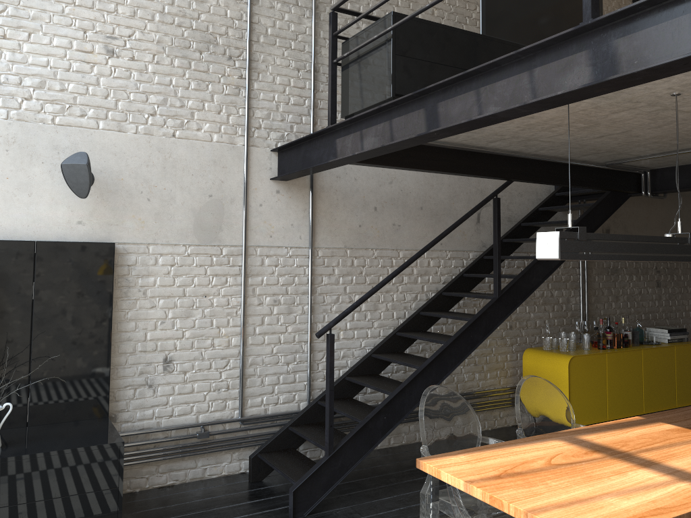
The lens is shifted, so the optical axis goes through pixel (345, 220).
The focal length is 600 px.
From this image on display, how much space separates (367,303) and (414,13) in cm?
270

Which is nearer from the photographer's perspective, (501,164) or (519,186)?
(501,164)

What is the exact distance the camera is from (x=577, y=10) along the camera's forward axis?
4711mm

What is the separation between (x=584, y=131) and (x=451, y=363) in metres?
1.89

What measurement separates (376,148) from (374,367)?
2.20m

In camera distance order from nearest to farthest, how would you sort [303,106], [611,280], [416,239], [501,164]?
[501,164] < [303,106] < [416,239] < [611,280]

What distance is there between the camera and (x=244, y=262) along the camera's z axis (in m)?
4.60

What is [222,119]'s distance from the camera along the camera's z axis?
181 inches

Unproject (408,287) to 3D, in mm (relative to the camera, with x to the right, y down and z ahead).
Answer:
(569, 609, 5389)

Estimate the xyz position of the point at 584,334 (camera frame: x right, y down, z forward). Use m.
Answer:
(2.33, 1.12, 5.80)

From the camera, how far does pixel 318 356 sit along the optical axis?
4.90 meters

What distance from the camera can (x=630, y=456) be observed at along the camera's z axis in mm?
2718

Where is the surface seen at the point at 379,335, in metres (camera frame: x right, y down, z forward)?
(0.30, 1.01, 5.21)

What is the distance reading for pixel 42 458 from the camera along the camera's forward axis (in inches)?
128

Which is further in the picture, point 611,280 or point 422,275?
point 611,280

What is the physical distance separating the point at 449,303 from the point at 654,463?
2749 mm

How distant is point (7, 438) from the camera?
3.52 meters

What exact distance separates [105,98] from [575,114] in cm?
312

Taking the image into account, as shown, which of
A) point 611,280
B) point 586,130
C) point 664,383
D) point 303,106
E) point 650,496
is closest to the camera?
point 650,496

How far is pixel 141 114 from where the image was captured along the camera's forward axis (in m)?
4.31

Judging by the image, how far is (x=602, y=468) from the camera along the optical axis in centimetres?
256

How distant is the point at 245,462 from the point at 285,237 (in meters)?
1.75

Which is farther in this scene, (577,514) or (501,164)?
(501,164)
